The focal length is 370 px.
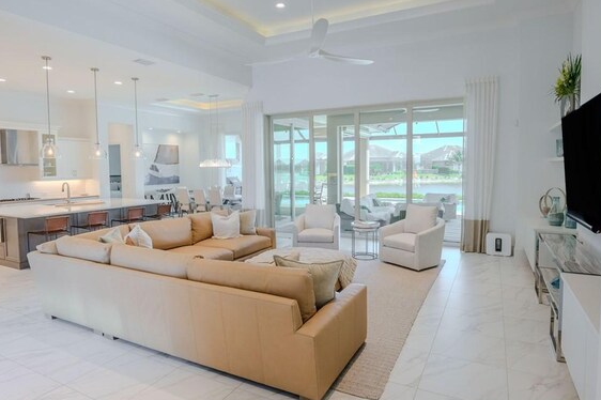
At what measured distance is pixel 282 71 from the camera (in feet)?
26.1

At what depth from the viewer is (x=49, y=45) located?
5022mm

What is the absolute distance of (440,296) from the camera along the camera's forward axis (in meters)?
4.41

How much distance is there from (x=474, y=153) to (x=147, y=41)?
565 centimetres

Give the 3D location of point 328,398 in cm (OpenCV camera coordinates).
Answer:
(19, 133, 250)

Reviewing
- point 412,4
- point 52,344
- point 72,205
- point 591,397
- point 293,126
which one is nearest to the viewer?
point 591,397

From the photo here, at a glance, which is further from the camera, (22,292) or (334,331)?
(22,292)

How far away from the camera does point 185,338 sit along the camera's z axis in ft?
9.19

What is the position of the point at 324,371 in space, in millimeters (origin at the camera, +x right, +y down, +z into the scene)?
(154, 1109, 2413)

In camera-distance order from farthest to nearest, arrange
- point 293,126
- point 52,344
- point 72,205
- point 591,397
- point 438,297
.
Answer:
1. point 293,126
2. point 72,205
3. point 438,297
4. point 52,344
5. point 591,397

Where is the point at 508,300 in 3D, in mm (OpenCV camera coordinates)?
(2352, 1130, 4260)

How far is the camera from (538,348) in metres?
3.17

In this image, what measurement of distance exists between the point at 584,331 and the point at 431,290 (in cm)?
249

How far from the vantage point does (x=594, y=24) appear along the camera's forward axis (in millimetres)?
3725

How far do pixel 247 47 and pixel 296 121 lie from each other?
2107mm

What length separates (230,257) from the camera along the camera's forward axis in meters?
4.80

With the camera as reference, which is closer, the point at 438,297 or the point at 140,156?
the point at 438,297

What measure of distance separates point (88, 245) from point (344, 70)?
18.8ft

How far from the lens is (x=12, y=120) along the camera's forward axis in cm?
769

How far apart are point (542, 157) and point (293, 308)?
539cm

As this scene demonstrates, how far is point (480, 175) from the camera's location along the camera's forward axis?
20.9 feet

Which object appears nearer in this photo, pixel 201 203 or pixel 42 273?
pixel 42 273

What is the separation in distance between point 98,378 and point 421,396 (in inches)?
91.7
